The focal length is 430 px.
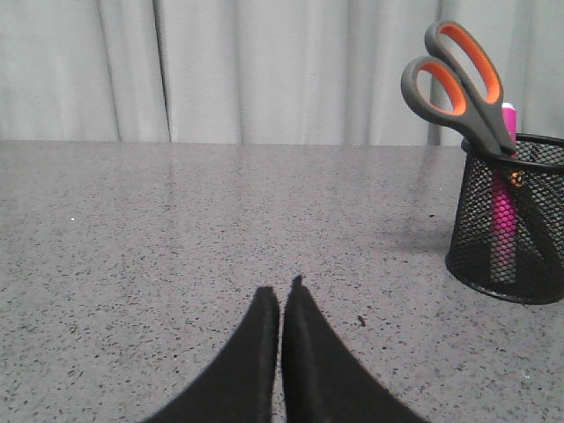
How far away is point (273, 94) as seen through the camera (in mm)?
660

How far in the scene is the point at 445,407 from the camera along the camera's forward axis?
8.25 inches

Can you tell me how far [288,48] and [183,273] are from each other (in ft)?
1.391

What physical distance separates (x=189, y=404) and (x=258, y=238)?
30.2 centimetres

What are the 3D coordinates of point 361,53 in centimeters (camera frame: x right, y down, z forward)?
(11.8, -20.9, 64.9)

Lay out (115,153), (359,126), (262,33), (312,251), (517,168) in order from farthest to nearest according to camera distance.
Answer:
(359,126), (262,33), (115,153), (312,251), (517,168)

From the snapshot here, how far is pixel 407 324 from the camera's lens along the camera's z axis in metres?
0.265

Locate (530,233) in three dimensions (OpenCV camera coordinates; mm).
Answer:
(163, 26, 287)

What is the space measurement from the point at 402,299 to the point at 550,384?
0.092 m

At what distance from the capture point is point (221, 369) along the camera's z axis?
0.242 ft

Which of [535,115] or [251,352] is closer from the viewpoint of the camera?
[251,352]

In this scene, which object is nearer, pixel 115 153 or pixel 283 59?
pixel 115 153

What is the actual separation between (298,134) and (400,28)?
0.678 ft

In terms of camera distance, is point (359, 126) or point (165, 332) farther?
point (359, 126)

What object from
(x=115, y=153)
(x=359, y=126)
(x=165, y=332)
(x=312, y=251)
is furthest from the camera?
(x=359, y=126)

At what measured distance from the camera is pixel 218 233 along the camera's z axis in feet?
1.214

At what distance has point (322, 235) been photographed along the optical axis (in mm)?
375

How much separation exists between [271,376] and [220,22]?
0.587 metres

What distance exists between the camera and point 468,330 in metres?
0.263

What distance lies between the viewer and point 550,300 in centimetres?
29.4

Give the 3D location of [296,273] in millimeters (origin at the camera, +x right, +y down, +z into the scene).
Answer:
(10, 58, 315)

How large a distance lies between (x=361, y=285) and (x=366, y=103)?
42.9 cm

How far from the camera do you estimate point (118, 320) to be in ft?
0.858
